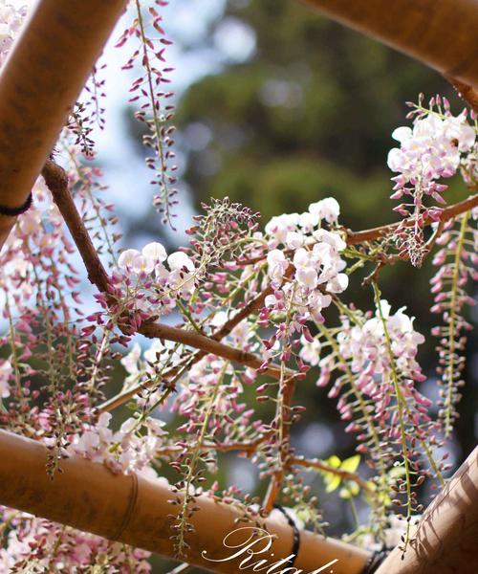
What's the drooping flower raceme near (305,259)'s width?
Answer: 0.060 m
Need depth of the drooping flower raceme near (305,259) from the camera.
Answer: 0.979 m
